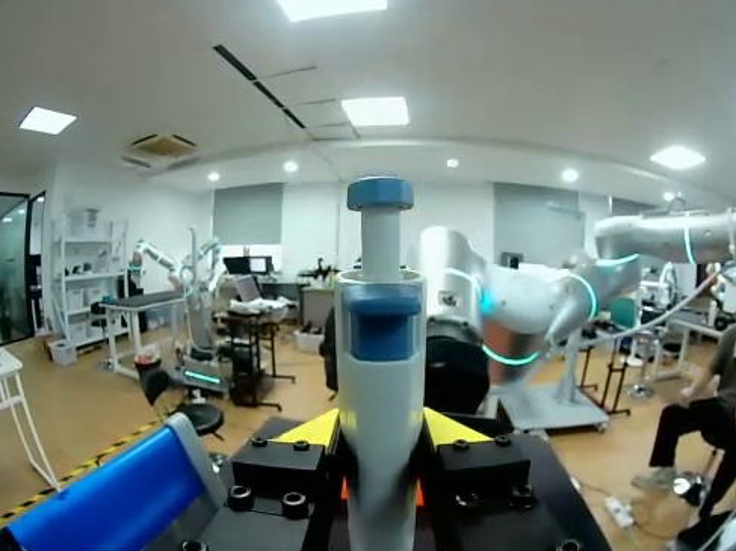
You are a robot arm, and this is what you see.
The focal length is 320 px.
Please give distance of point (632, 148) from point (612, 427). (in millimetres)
approx. 3094 millimetres
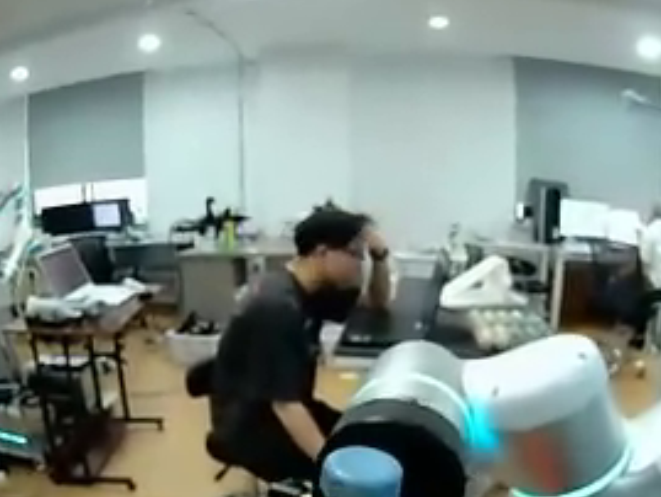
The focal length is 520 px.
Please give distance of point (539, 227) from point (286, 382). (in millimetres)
approx. 3888 millimetres
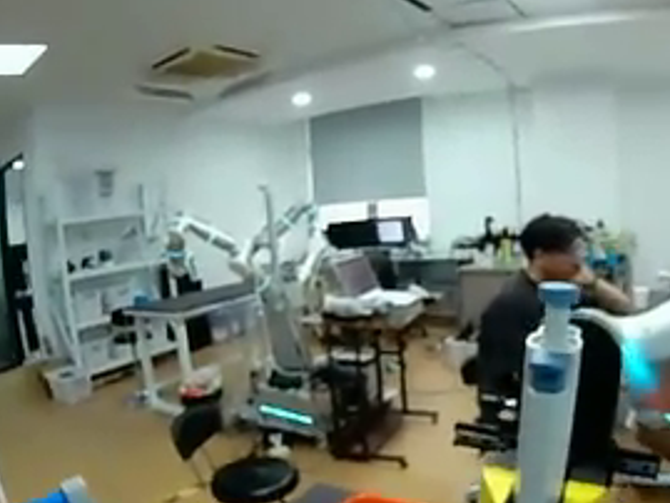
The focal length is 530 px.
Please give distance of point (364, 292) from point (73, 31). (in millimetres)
approx. 2524 millimetres
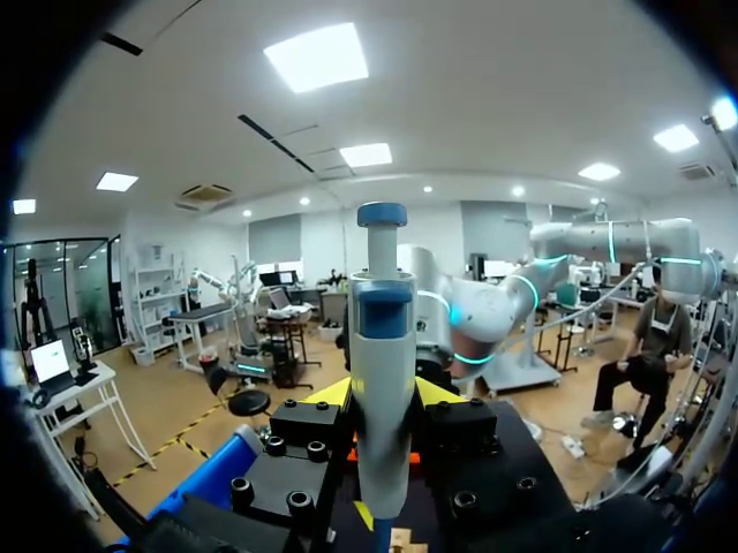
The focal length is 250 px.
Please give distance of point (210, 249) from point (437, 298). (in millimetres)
approx. 5789 millimetres
